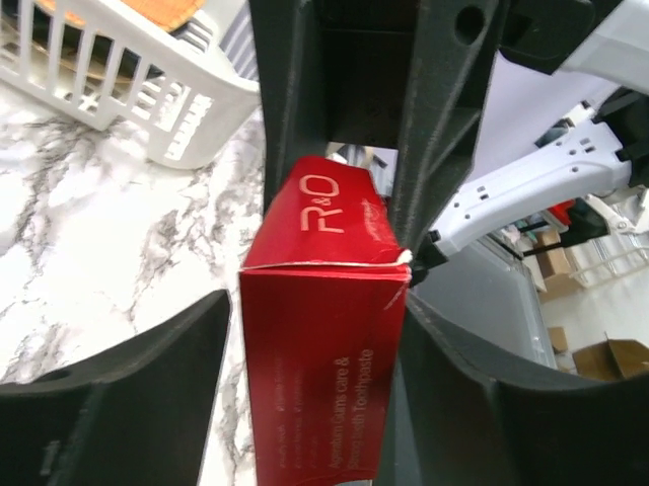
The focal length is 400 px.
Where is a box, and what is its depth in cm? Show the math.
Location: (326, 273)
Endpoints: (242, 321), (402, 321)
Apparent size = 402 − 242 = 160 px
Actual size ≈ 3.8 cm
Distance from the camera = focal length × actual size ÷ apparent size = 400 × 3.8 ÷ 160 = 9.5 cm
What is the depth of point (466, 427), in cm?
6.9
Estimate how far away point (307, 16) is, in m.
0.124
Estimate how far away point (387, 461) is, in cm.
43.9
